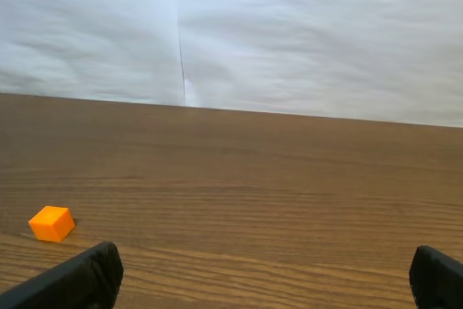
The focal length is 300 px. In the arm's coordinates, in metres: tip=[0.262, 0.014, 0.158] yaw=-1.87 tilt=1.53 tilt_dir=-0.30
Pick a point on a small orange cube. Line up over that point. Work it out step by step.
Small orange cube: at (51, 224)
Going straight down, the gripper lands: below the image
Gap right in the image ≈ -0.220 m
Gap up in the image ≈ 0.162 m
Image right, in the arm's axes = (cos(yaw), sin(yaw)) = (cos(-1.87), sin(-1.87)) = (-0.295, -0.956)
Image up, in the arm's axes = (-sin(yaw), cos(yaw)) = (0.956, -0.295)
Move = gap right × image right + gap up × image up = -0.220 × (-0.295, -0.956) + 0.162 × (0.956, -0.295) = (0.220, 0.163) m
New position = tip + move = (0.262, 0.014) + (0.220, 0.163) = (0.482, 0.177) m
Distance to move = √(0.220² + 0.163²) = 0.274 m
Already lined up (within 0.02 m)? 0.274 ≥ 0.02, so no
